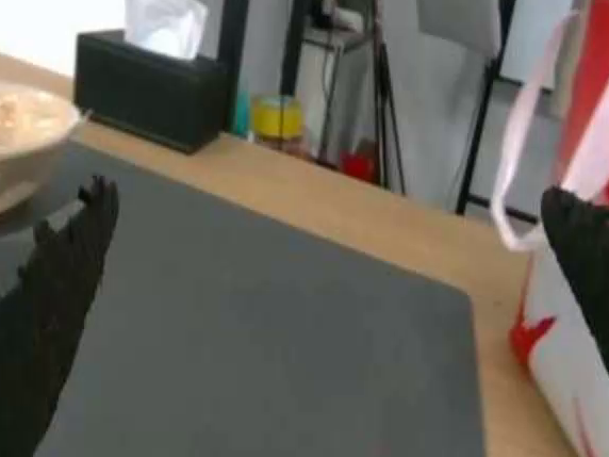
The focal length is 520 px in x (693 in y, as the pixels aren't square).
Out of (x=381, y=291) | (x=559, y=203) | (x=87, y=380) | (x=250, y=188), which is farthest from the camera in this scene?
(x=250, y=188)

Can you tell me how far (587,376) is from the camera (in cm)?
36.2

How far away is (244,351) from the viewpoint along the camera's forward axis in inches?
16.92

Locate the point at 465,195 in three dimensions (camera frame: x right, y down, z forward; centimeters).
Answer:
(84.1, -13.2, 273.7)

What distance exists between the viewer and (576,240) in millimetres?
111

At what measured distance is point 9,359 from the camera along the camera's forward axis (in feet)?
0.256

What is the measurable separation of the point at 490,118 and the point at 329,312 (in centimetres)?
270.6

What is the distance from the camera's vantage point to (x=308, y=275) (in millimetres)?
554

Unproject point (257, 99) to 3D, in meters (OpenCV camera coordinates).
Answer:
(-0.110, -0.223, 1.187)

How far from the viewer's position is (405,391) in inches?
17.31

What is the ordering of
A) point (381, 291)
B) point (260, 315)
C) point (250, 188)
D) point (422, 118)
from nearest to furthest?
point (260, 315) < point (381, 291) < point (250, 188) < point (422, 118)

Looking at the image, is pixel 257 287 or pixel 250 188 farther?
pixel 250 188

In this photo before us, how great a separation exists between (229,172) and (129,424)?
1.418ft

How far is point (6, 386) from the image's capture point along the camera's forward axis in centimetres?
7.7

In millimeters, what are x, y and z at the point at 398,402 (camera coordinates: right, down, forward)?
(76, 105, 425)

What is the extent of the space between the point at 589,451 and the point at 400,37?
2.927 m

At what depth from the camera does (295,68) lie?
5.349 feet

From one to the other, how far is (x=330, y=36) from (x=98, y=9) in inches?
52.08

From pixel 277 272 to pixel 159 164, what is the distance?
0.851ft

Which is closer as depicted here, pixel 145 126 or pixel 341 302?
pixel 341 302

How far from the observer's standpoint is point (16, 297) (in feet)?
0.264

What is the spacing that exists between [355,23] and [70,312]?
2.473 meters

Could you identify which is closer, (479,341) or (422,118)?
(479,341)
